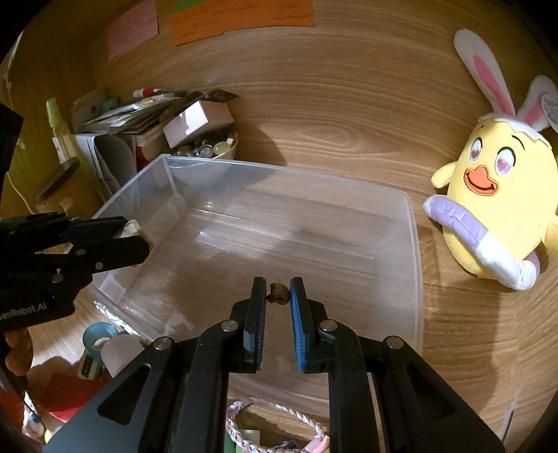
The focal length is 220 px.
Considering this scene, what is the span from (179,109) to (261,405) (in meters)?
0.315

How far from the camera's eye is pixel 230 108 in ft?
0.895

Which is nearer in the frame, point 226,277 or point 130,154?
point 226,277

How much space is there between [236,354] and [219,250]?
15.5 centimetres

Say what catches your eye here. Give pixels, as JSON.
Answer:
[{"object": "braided bracelet", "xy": [275, 425]}]

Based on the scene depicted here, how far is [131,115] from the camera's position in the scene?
0.612 feet

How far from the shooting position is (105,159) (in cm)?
20.0

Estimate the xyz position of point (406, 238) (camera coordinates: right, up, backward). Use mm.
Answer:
(92, -5, -130)

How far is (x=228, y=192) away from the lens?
0.218m

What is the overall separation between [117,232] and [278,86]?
9.76 inches

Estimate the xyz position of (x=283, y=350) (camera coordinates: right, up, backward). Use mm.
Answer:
(7, -90, -146)

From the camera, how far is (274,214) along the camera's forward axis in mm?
219

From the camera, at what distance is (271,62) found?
21.0 cm

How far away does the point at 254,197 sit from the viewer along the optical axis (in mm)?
210

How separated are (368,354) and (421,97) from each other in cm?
27.5

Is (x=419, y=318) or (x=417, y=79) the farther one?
(x=417, y=79)

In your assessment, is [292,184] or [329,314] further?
[292,184]

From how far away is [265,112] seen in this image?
26.6 centimetres
